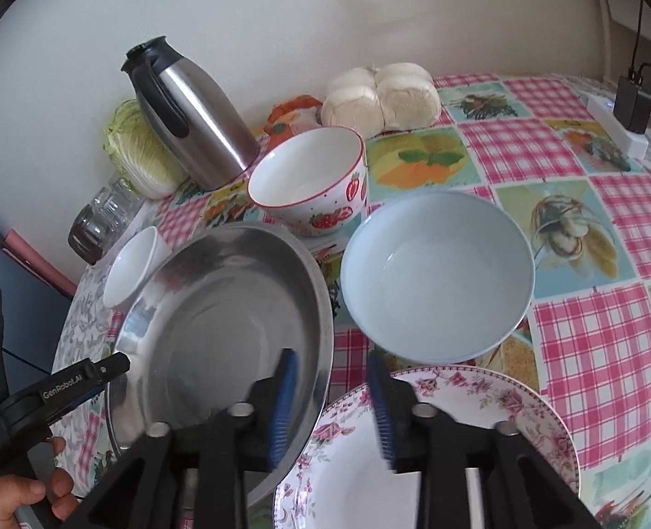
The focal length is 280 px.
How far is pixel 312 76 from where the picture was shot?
44.1 cm

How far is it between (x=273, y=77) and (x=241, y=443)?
559mm

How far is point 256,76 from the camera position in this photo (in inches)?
17.27

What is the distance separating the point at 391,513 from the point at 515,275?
15.9 centimetres

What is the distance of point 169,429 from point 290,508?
121mm

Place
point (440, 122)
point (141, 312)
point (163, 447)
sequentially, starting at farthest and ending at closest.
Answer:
point (440, 122) > point (141, 312) > point (163, 447)

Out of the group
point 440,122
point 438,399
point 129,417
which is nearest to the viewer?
point 438,399

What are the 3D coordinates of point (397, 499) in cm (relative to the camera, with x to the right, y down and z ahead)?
(4.3, 13.9, 12.1)

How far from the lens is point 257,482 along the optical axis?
0.108 metres

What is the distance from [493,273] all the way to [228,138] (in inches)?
15.45

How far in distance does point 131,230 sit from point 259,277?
462 mm

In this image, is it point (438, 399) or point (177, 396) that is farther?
point (177, 396)

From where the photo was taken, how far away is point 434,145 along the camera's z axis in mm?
280

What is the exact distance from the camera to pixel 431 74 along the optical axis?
0.409m

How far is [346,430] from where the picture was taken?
0.151 metres

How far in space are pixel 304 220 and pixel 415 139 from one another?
7.05 inches

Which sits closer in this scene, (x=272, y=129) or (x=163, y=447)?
(x=163, y=447)

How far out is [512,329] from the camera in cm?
11.0

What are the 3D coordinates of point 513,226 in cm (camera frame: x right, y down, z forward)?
(11.1, -2.4, 14.0)

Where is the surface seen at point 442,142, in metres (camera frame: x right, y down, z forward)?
(0.131, -0.141, 0.278)

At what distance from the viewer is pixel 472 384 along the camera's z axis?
13.2 centimetres

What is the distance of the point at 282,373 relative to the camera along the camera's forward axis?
0.098 meters
